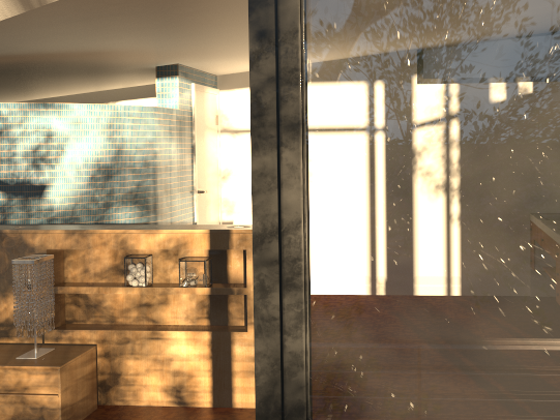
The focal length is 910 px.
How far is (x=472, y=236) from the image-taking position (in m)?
1.90

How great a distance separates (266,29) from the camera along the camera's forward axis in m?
2.00

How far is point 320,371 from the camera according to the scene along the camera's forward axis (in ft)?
6.49

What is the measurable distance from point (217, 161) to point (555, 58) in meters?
6.99

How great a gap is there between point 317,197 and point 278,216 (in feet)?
0.38

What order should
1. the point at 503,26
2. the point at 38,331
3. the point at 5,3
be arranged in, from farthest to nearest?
the point at 38,331 > the point at 5,3 > the point at 503,26

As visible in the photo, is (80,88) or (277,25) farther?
(80,88)

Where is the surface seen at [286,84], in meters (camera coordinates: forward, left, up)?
(1.94, -0.01, 0.27)

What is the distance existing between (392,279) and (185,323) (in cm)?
347

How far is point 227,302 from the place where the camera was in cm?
523

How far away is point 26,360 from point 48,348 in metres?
0.28

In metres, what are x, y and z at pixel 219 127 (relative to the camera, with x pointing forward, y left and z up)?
(8.78, 0.57, 0.79)

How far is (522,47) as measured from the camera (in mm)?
1856

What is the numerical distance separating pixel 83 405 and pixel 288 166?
3.31 meters

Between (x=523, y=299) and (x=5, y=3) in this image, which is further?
(x=5, y=3)

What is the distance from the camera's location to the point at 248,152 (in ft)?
28.7

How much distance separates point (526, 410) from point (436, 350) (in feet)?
0.74

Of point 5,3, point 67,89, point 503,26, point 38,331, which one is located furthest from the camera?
point 67,89

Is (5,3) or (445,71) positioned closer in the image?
(445,71)

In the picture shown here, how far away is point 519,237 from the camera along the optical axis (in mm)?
1884

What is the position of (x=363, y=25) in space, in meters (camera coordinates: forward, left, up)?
(1.91, -0.18, 0.39)

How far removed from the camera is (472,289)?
191 centimetres

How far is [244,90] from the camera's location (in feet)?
28.6
